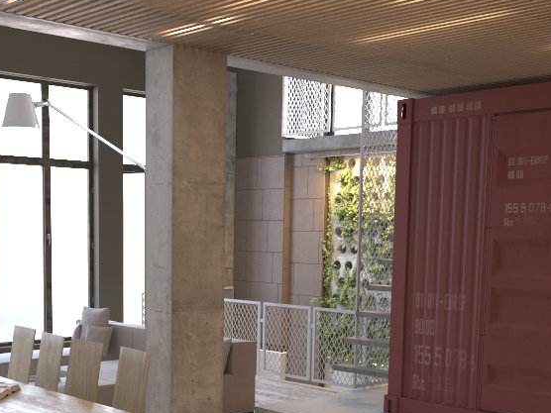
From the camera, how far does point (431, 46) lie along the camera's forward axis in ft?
21.6

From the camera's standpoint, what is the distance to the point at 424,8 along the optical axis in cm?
552

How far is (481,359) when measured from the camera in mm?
7969

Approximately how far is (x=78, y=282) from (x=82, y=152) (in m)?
2.15

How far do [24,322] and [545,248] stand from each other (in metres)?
8.76

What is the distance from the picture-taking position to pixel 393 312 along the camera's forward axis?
8.65 metres

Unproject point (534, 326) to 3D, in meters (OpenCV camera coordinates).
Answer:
(2.23, 1.04, 7.59)

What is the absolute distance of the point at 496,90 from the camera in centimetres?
799

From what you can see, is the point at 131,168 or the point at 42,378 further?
the point at 131,168

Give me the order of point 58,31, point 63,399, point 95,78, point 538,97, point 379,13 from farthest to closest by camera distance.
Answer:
point 95,78 > point 538,97 > point 58,31 > point 379,13 > point 63,399

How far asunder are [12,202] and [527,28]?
9.41m

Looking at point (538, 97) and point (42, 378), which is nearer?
point (42, 378)

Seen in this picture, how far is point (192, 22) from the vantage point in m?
5.84

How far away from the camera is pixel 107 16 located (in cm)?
567

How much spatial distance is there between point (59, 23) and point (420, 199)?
4041 mm

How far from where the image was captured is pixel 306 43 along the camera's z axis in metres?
6.47

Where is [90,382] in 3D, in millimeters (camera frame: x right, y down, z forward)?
(-1208, 1146, 5532)

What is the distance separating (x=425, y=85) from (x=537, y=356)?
2.63 m

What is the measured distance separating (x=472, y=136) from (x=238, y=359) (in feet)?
10.2

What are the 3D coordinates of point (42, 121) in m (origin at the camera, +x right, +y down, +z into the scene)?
(-3.68, -1.33, 13.84)

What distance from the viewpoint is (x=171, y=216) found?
6.45m

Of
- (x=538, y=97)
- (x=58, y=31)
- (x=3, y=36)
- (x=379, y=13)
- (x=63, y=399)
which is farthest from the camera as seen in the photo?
(x=3, y=36)

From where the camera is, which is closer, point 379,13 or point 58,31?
point 379,13
